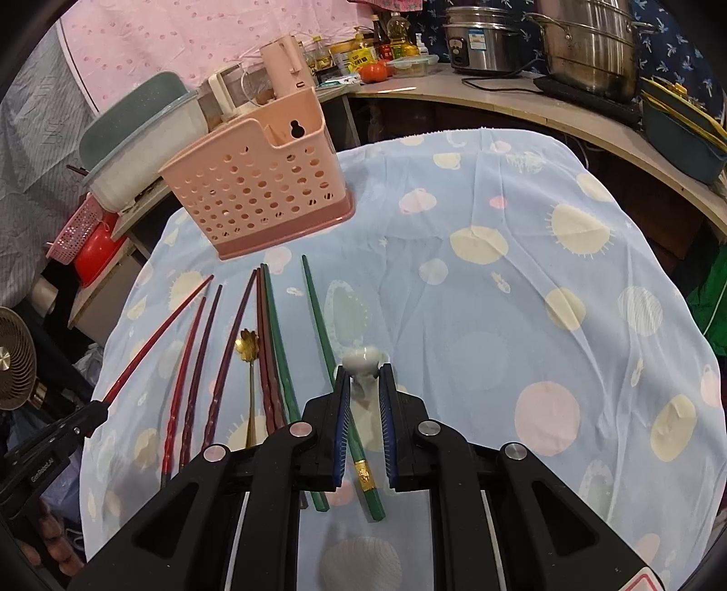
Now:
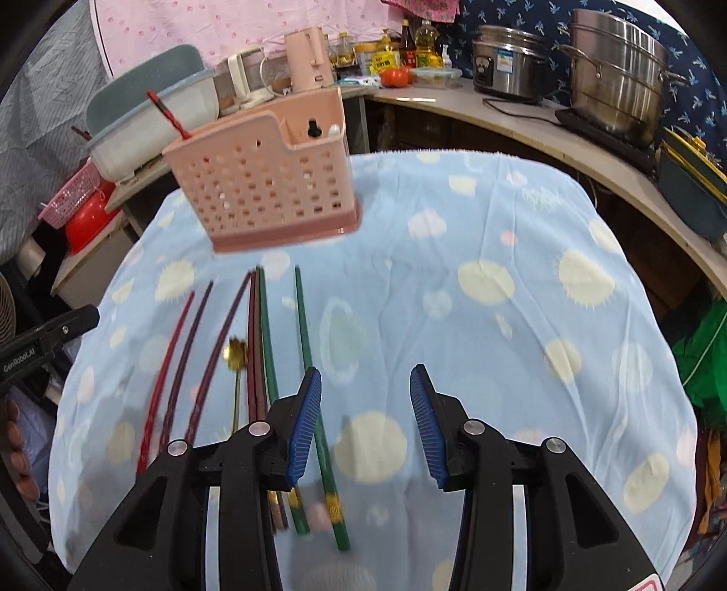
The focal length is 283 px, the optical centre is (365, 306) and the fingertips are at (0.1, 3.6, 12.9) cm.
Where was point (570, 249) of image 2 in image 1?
[561, 203]
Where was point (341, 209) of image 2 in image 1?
[334, 199]
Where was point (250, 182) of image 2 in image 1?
[244, 187]
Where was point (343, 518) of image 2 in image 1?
[374, 485]
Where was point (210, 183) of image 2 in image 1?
[206, 194]
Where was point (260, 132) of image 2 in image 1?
[246, 139]
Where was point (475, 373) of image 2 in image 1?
[477, 330]
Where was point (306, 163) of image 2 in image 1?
[293, 160]
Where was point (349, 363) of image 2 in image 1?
[354, 337]
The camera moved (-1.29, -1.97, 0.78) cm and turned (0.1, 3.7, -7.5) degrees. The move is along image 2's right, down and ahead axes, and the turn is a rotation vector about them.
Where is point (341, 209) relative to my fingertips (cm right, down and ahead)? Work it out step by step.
In image 1: (334, 199)
Lens distortion: too large to triangulate
Depth by eye ≈ 27.2 cm
Right of the camera ≈ -2.4 cm
Down from the camera ≈ -9.7 cm
Offset = (right, down, depth) - fingertips = (-2.4, -9.7, 27.2) - (0.1, 3.6, 12.9) = (-2.5, -13.3, 14.3) cm
Would the fingertips close on that exact spot? no
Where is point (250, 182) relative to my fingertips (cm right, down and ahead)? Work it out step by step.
In image 1: (244, 187)
Lens distortion: too large to triangulate
Depth by eye ≈ 23.3 cm
Right of the camera ≈ -10.9 cm
Down from the camera ≈ -11.8 cm
Offset = (right, down, depth) - fingertips = (-10.9, -11.8, 23.3) - (0.1, 3.6, 12.9) = (-11.0, -15.4, 10.4) cm
Would the fingertips close on that exact spot? no
